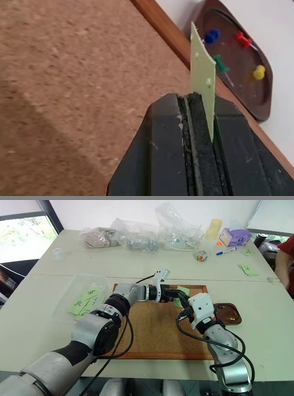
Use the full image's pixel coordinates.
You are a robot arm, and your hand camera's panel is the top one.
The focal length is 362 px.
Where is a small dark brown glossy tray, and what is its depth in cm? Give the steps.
Location: (261, 96)
Opposite edges: (197, 12), (271, 100)
Apparent span = sqrt((271 - 197)^2 + (100 - 12)^2) = 115 px
Real span ≈ 9.4 cm
Depth = focal length * real span / apparent span = 362 * 9.4 / 115 = 29.6 cm
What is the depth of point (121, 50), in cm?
18.3
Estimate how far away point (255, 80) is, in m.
0.293
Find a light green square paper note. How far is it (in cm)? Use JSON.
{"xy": [203, 73], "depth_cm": 9.2}
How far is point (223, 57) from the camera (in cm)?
27.2
